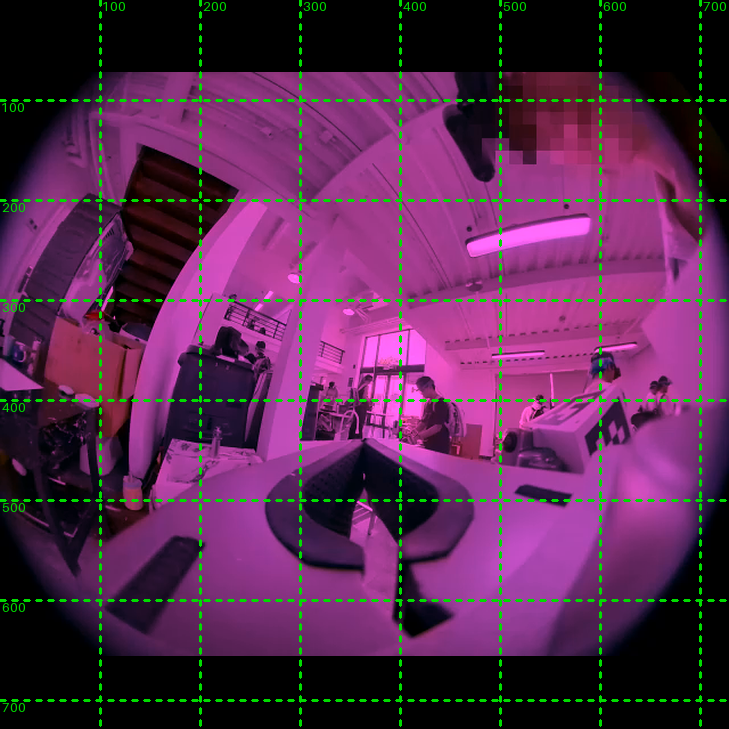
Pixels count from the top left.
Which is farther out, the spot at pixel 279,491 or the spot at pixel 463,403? the spot at pixel 463,403
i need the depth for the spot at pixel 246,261 about 15.1 feet
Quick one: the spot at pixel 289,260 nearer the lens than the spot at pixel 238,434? no
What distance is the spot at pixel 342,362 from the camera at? about 22.7 feet
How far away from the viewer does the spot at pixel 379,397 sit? about 21.1 feet
